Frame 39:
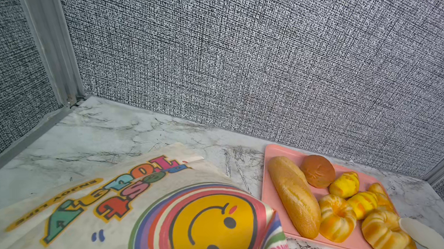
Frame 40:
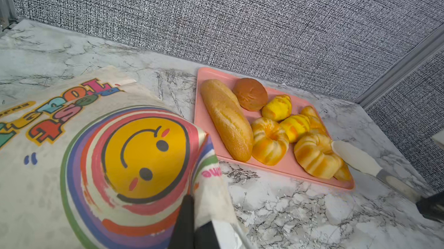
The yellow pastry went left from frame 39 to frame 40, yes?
yes

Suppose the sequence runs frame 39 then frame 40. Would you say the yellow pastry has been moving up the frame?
yes

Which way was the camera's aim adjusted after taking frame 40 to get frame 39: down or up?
up

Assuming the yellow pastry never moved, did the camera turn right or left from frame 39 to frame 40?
right

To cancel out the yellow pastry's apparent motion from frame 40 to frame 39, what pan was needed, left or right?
right

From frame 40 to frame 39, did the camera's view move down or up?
up

